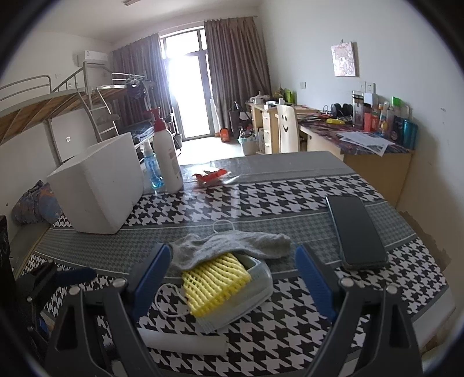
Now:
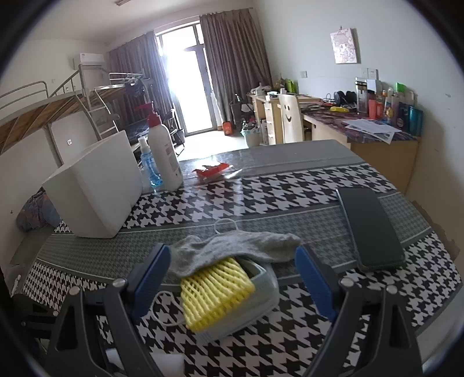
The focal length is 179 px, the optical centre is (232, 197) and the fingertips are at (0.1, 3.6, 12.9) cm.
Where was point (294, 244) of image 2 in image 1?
[285, 243]
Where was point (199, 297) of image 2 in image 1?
[201, 287]
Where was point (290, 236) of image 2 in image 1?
[281, 236]
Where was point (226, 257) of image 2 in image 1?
[225, 252]
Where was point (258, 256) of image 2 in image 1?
[253, 252]
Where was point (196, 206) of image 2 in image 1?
[196, 208]
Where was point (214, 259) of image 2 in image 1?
[214, 254]
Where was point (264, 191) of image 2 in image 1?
[259, 197]
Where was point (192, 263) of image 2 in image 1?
[193, 258]
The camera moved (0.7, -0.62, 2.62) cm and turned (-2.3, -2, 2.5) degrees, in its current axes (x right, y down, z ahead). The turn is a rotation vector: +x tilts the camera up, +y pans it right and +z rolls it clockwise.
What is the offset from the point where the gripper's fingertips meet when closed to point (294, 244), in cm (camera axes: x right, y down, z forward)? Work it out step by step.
Match in image 1: (285, 243)
Lens distortion: small
Corrected for the turn = (285, 243) rotated by (2.3, 2, -2.5) degrees = (293, 233)
Parallax in y = 233 - 244 = -11 px
Pixels from centre = 233 - 197 = 36 px
Depth = (focal length × move down - pixels from centre × move ahead) / parallax = (179 × (-0.62) - 36 × 2.62) / (-11) = (-110.98 - 94.32) / (-11) = -205.3 / (-11) = 18.7 cm
Right of the camera ≈ 7.0 cm
Down from the camera ≈ 5.2 cm
From the fingertips = (right, down, depth) - fingertips = (7.0, 5.2, 18.7) - (0.1, 3.6, 12.9) = (6.9, 1.6, 5.8) cm
Between the fingers? no
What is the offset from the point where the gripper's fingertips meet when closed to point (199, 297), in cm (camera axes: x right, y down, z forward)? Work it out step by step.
Match in image 1: (201, 287)
Lens distortion: too large to triangulate
Estimated depth ≈ 13.8 cm
Right of the camera ≈ -2.9 cm
Down from the camera ≈ 8.8 cm
From the fingertips = (right, down, depth) - fingertips = (-2.9, 8.8, 13.8) - (0.1, 3.6, 12.9) = (-3.0, 5.2, 0.9) cm
Between the fingers? no
